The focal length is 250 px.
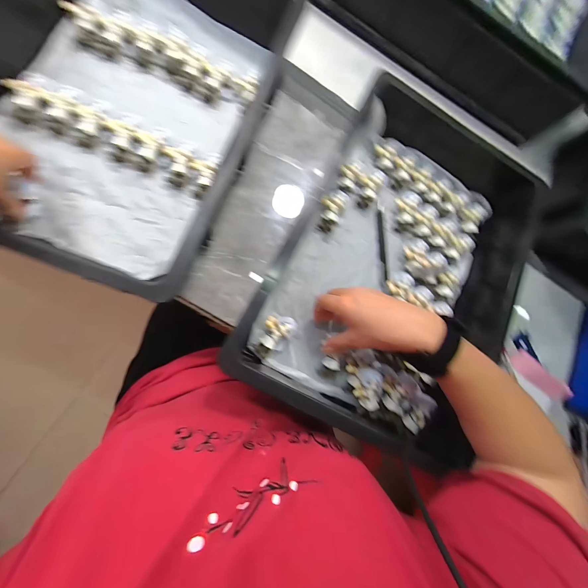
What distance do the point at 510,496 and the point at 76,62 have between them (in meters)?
0.683

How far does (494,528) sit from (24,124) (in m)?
0.637

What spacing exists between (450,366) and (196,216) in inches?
11.57

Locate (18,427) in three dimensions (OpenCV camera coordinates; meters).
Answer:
(-0.772, 0.375, 0.705)

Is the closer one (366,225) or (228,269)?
(228,269)

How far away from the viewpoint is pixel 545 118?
17.30 inches

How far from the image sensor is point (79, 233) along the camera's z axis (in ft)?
0.989

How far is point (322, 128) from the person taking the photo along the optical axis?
0.406 metres

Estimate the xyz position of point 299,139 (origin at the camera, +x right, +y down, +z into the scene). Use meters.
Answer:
(0.009, -0.244, 0.399)

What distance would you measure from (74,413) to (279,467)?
3.047 feet

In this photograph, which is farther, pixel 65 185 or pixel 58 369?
pixel 58 369

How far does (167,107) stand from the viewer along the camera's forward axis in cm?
35.8

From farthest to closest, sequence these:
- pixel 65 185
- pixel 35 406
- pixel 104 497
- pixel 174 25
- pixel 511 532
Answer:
pixel 35 406 → pixel 174 25 → pixel 65 185 → pixel 511 532 → pixel 104 497

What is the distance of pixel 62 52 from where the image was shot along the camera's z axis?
329 mm

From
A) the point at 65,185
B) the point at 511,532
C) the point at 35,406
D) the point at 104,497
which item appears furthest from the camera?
the point at 35,406

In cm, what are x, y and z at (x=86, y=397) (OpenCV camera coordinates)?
(-68.1, 34.0, 82.6)

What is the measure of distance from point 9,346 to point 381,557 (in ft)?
3.155

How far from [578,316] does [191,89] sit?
2.209 feet

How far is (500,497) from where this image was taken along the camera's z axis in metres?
0.217

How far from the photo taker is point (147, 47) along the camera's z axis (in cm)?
34.6

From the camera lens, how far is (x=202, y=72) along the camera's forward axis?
35.8cm

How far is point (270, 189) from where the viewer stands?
0.384 m

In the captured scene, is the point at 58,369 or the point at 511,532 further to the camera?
the point at 58,369
